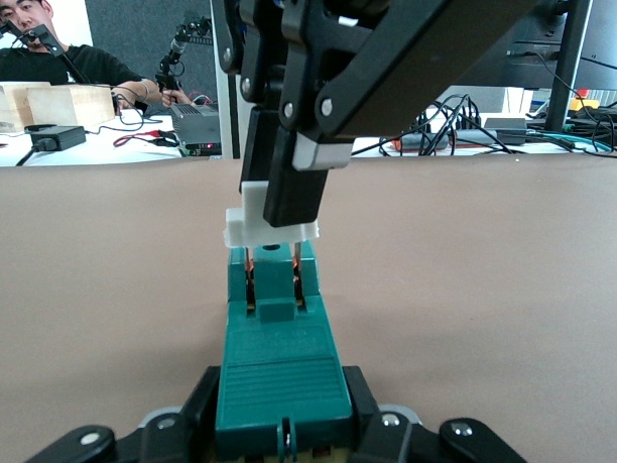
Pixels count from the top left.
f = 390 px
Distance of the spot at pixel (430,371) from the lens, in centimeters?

17.4cm

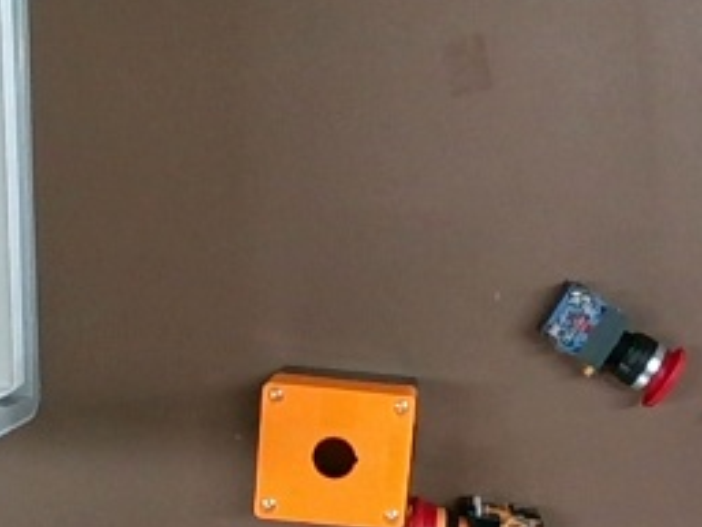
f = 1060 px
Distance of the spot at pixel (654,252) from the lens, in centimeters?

57.6cm

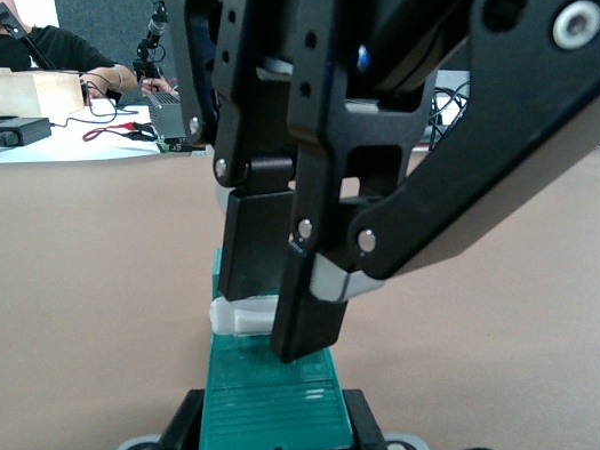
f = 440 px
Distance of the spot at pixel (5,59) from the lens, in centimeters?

151.0cm

